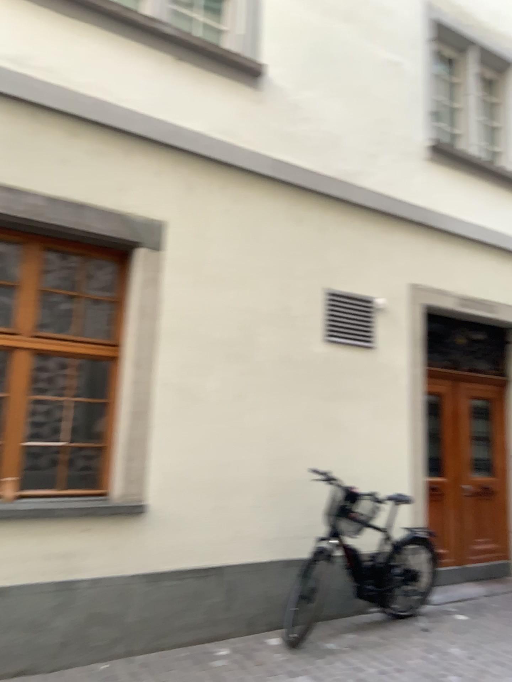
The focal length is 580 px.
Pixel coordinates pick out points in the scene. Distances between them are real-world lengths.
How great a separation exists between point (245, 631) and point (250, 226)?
319cm

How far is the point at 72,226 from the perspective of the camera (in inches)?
160

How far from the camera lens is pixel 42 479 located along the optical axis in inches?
157

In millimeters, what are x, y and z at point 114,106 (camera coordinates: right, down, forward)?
(-1047, -1711, 4234)

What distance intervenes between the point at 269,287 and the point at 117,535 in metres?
2.27

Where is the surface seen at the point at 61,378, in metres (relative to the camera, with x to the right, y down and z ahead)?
(-1.40, 0.28, 4.12)

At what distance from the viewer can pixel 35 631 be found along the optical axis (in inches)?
141

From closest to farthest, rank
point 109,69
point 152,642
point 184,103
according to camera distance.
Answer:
point 152,642 < point 109,69 < point 184,103

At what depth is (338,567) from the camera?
4.55m

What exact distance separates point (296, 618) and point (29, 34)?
4.74 metres

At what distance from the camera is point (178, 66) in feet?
15.4

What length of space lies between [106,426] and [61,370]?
515 millimetres

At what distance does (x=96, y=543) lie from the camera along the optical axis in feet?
12.7

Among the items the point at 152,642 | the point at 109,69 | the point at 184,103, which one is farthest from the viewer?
the point at 184,103

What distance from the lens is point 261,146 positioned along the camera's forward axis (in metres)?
4.88

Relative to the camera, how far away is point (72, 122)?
4109 millimetres

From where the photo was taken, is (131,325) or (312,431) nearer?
(131,325)

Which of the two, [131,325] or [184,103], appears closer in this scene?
[131,325]

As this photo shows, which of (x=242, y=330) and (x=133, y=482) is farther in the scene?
(x=242, y=330)

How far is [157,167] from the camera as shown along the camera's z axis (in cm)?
445

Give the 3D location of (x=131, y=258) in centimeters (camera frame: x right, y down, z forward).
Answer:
(-95, -61, 433)

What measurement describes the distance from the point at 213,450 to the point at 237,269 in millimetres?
1474

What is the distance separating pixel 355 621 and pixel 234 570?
1.14 metres
